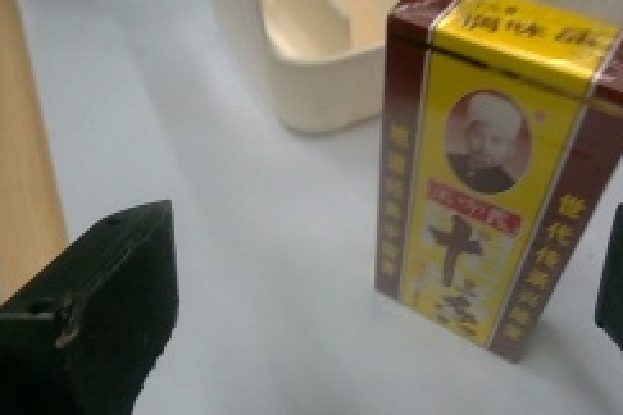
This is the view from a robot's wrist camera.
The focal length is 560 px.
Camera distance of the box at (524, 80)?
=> 0.119 m.
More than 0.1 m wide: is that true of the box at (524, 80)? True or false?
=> False.
